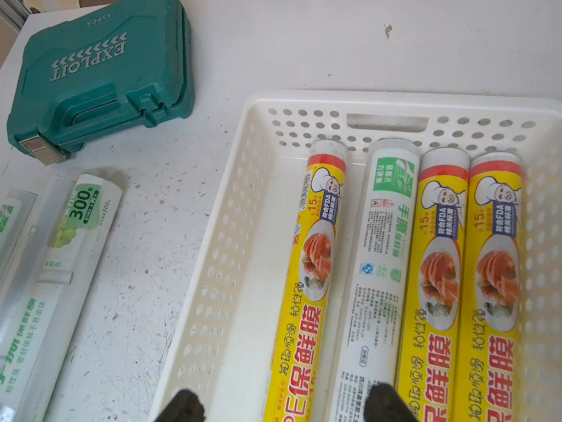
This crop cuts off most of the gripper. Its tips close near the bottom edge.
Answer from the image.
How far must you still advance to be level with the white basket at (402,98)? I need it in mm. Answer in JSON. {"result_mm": 212}
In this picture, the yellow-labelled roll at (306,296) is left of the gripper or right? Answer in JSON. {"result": "right"}
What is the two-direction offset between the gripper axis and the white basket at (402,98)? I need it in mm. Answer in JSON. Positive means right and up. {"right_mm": 104, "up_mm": 67}
